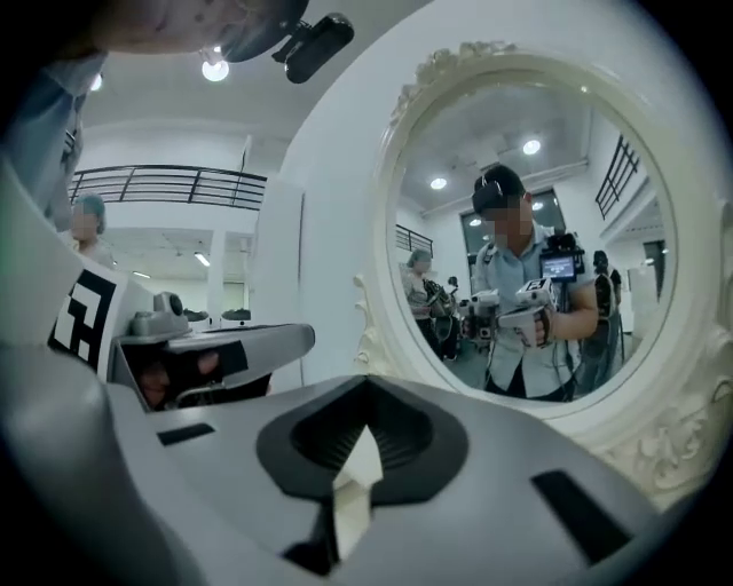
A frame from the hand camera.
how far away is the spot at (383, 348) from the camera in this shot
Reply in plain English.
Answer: Around 311 mm.
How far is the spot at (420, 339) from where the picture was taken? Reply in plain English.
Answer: The camera is 280 mm from the spot at (420, 339).
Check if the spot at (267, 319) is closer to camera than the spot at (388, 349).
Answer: Nope.
